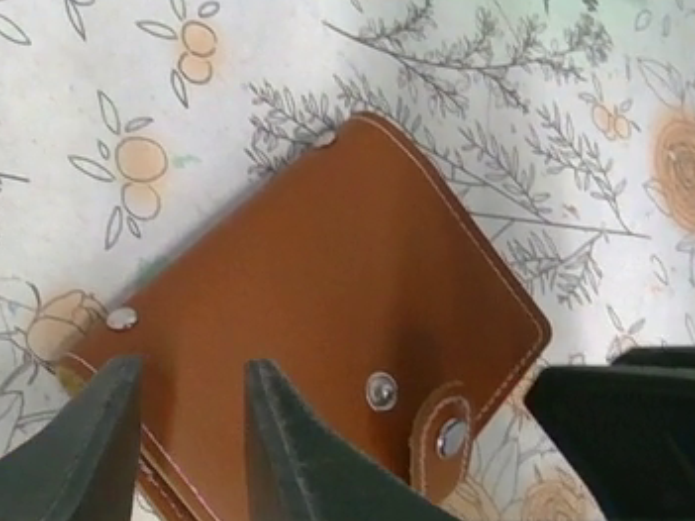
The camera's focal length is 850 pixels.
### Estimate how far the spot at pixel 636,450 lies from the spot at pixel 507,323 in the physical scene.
They're about 4.7 cm apart.

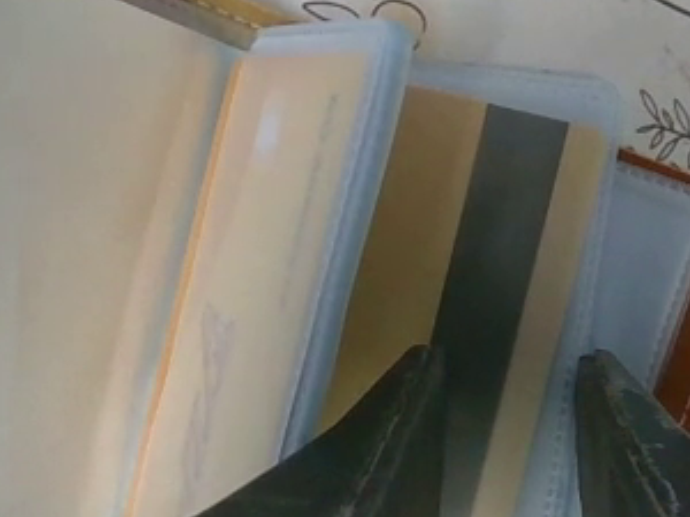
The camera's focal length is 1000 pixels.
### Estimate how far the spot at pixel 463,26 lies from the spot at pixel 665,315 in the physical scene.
They're about 5.6 cm apart.

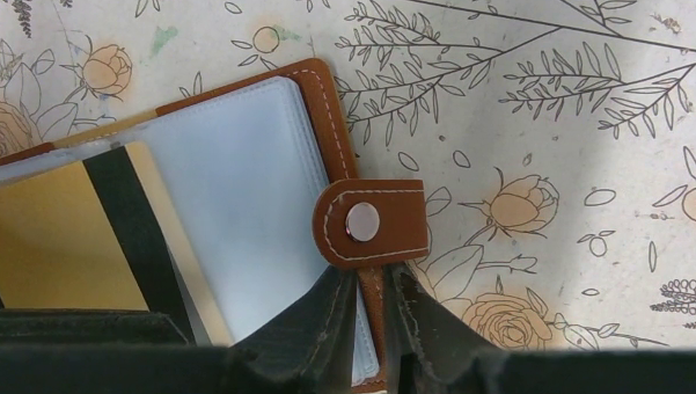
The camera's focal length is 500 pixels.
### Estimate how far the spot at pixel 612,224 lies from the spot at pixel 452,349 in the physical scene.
They're about 8.4 cm apart.

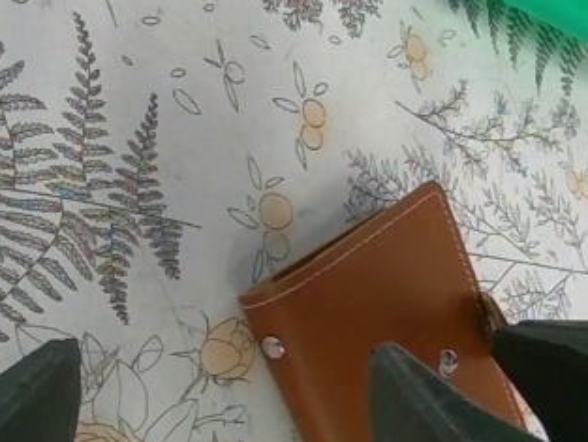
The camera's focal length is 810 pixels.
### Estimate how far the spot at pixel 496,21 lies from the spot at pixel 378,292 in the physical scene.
They're about 15.2 cm apart.

